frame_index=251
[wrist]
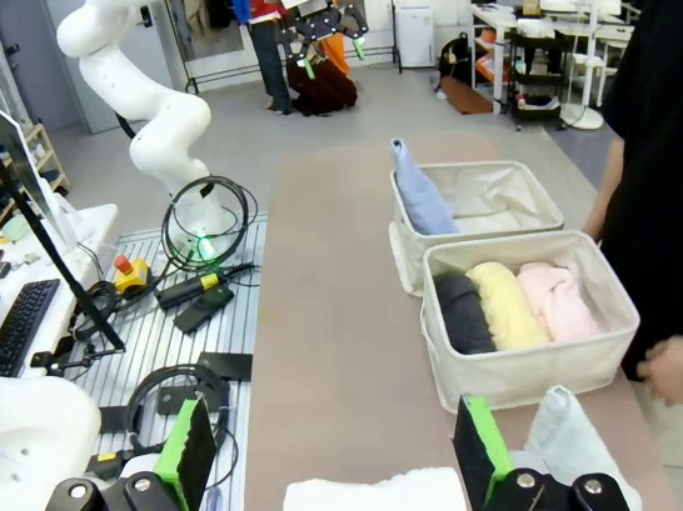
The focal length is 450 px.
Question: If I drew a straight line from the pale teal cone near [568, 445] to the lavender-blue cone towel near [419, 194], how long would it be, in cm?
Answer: 50.9

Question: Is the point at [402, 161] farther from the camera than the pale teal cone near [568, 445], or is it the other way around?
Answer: point at [402, 161]

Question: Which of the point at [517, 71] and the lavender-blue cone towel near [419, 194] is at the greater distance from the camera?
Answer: point at [517, 71]

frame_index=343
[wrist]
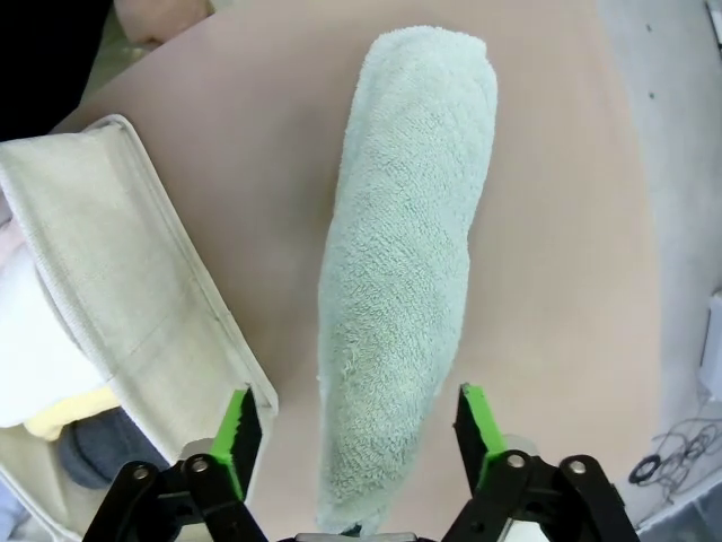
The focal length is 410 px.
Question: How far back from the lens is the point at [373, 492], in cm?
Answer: 11.2

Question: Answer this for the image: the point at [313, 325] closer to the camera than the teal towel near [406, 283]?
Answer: no

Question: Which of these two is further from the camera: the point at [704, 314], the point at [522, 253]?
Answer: point at [704, 314]

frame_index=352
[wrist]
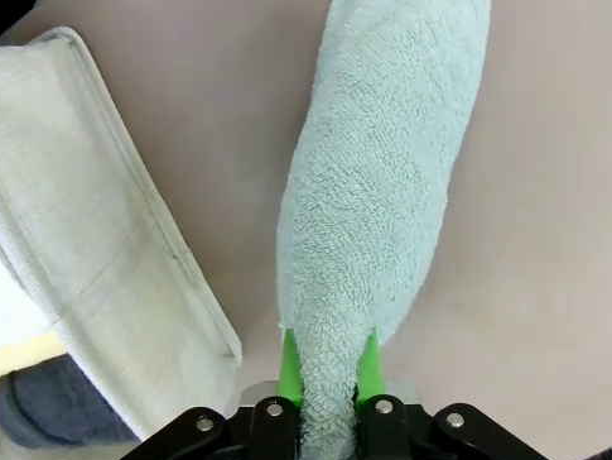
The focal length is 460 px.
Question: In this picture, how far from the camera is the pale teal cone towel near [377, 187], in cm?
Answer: 14.8

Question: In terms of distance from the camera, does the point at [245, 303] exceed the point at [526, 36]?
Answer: yes

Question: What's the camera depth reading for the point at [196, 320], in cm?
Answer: 28.6

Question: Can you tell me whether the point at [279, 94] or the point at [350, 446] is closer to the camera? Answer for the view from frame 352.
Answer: point at [350, 446]

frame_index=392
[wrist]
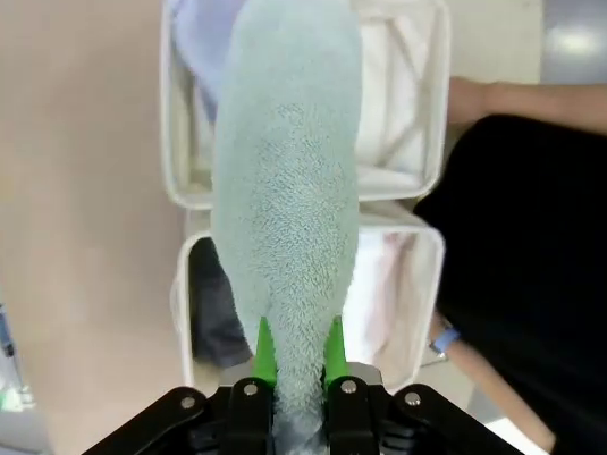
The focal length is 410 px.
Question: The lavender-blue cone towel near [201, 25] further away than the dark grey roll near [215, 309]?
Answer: no

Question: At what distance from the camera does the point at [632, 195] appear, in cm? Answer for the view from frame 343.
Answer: 27.4

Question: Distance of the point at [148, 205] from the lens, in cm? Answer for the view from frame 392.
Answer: 48.6

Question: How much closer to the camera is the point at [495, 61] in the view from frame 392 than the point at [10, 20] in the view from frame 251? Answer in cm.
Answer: 174.7

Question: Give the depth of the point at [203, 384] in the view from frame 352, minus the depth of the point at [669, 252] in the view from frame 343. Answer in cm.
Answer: -96.5

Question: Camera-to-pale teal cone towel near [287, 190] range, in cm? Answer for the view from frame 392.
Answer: 15.1

